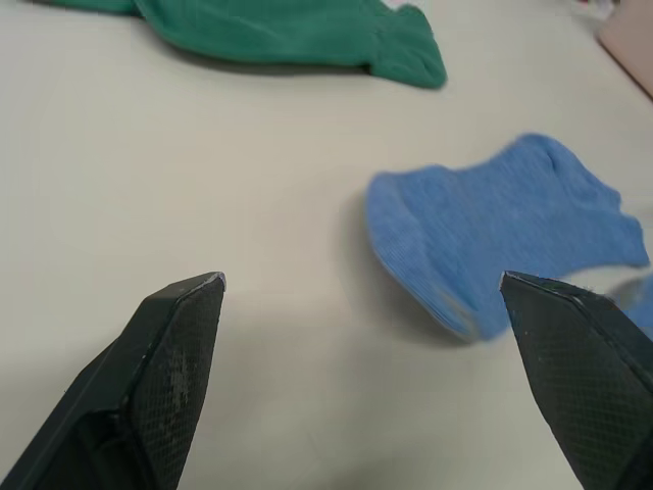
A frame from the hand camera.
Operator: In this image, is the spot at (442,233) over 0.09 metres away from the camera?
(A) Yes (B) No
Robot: A
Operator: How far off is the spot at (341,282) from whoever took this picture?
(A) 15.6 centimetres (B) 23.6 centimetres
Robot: A
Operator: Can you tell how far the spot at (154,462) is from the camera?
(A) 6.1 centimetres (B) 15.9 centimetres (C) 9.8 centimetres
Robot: A
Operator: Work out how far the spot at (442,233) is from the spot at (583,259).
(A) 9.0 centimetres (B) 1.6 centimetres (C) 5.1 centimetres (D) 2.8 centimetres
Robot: A
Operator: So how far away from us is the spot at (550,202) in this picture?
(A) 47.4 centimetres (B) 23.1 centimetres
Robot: B
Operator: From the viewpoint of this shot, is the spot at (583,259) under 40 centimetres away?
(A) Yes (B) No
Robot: A
